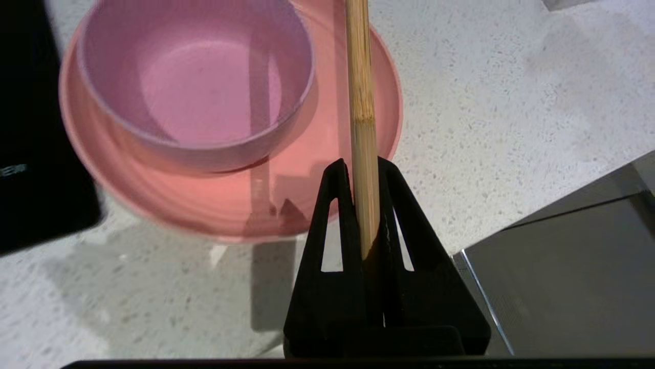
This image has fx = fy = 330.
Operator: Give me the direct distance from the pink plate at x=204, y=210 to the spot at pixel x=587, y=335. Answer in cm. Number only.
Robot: 58.7
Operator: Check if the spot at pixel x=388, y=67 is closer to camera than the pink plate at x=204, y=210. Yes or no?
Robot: No.
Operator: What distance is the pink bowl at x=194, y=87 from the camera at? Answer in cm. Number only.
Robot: 21.5
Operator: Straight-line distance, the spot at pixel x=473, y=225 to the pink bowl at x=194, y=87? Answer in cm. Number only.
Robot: 21.5
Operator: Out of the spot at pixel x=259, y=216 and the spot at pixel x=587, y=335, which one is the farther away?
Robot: spot at pixel x=587, y=335
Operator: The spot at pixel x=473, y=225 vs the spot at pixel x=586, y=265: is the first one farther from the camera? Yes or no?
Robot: No.
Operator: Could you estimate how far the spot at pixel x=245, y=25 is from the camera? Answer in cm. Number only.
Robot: 21.4
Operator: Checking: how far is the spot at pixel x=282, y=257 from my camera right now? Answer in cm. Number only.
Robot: 20.5
